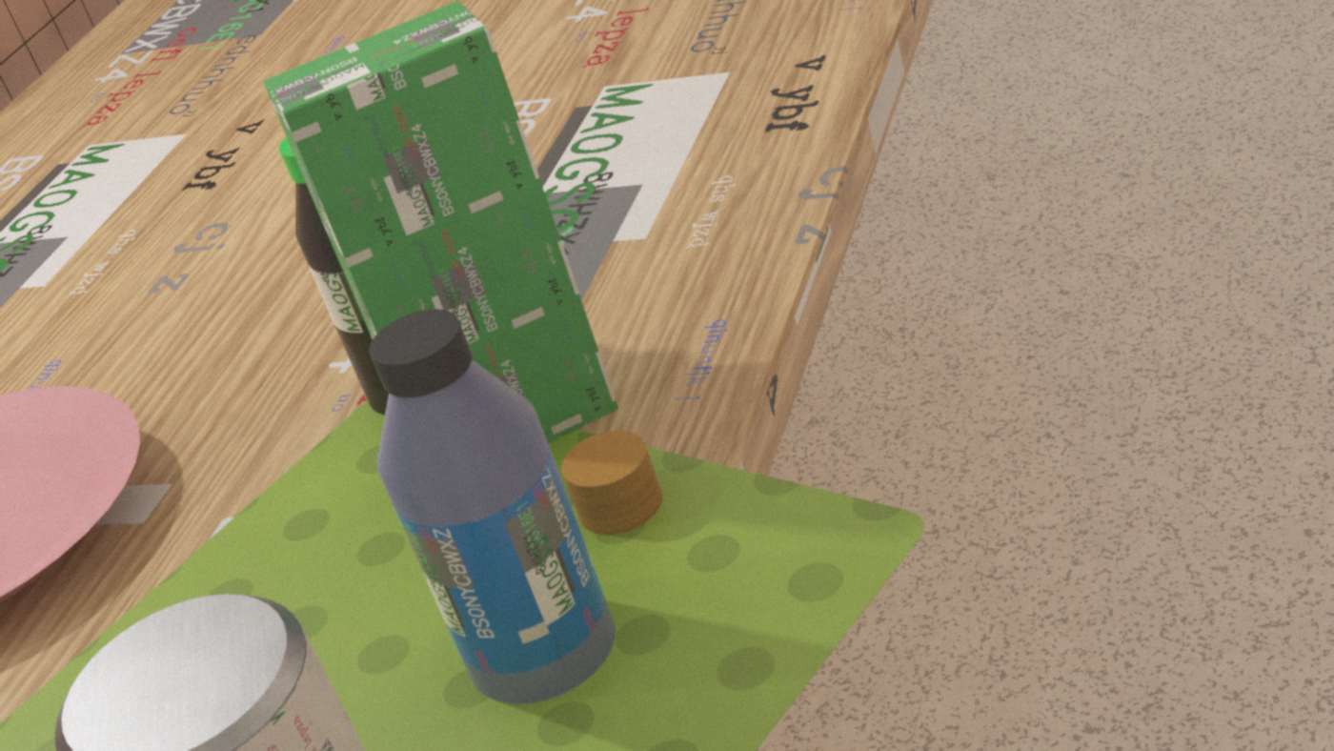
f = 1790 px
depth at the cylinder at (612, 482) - 0.668 m
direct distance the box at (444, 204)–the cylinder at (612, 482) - 0.123 m
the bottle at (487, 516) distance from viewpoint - 0.573 m
